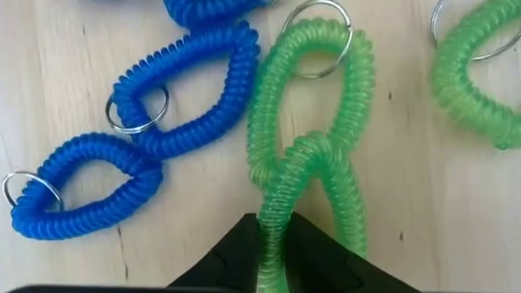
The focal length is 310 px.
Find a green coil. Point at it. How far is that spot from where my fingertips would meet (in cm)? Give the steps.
Where the fingertips would meet: pixel (263, 229), depth ≈ 11.0 cm
Green coil: pixel (315, 157), depth ≈ 9.8 cm
Ahead = object depth - fingertip depth = 9.8 - 11.0 = -1.2 cm
Right of the fingertips ≈ 1.6 cm
Down from the fingertips ≈ -2.4 cm
Total distance = √(ahead² + right² + down²) = √((-1.2)² + 1.6² + (-2.4)²) = 3.1 cm
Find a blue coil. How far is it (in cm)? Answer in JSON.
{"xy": [203, 46], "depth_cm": 10.5}
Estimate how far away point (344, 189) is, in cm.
9.9
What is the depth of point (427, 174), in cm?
10.2
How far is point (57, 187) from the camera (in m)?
0.122
